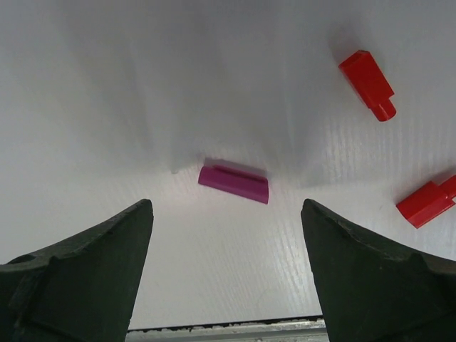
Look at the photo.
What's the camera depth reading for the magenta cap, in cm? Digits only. 15.8
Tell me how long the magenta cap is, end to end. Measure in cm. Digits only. 4.1
